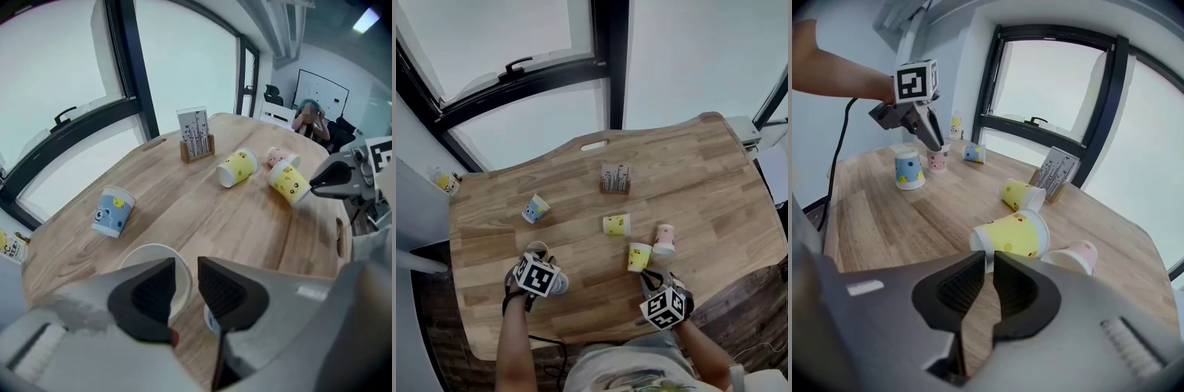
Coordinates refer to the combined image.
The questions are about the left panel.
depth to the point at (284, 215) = 21.9 centimetres
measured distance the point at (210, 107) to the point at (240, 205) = 131.9 centimetres
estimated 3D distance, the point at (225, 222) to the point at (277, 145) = 45.2 centimetres
